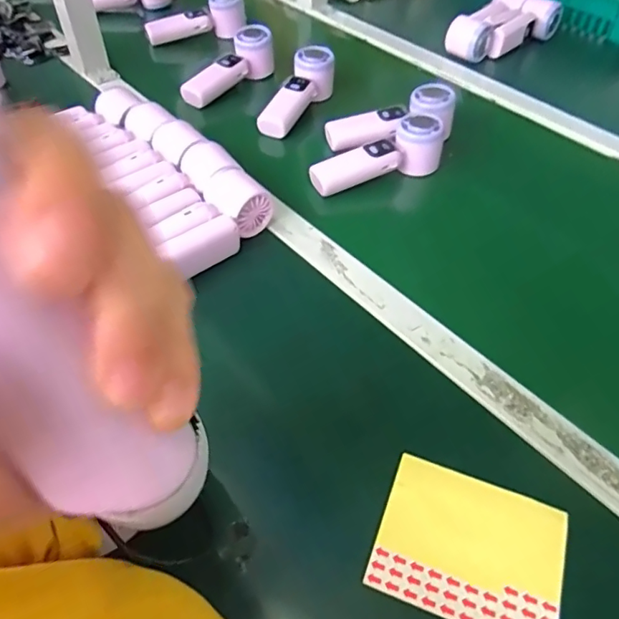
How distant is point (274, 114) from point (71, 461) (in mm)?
648

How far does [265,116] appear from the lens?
68.8cm

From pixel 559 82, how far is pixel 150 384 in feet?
3.45

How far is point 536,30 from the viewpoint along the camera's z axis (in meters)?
0.90

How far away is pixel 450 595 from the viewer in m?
0.32

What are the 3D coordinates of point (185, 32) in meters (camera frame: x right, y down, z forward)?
(-0.208, -0.464, 0.883)

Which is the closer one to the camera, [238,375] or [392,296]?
[392,296]

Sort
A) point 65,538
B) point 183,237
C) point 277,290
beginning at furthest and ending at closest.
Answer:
1. point 277,290
2. point 183,237
3. point 65,538

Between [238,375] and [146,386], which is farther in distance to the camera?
[238,375]

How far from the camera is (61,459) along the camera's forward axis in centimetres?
11.1

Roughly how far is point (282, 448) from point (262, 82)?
56.4 centimetres

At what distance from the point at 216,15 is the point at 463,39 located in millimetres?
407

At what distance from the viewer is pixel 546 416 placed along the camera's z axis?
410mm

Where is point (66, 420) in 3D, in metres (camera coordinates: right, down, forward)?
(-0.050, 0.023, 0.104)

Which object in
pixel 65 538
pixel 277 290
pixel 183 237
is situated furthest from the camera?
pixel 277 290

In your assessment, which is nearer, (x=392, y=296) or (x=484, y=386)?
(x=484, y=386)

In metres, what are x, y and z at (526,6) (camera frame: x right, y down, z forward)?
(0.364, -0.506, 0.888)

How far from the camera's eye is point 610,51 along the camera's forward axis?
1.00 meters

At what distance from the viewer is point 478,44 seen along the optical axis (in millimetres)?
824

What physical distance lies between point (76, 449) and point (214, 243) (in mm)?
397

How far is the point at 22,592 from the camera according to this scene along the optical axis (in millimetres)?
195

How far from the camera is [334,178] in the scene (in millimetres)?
605

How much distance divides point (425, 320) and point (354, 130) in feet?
1.04
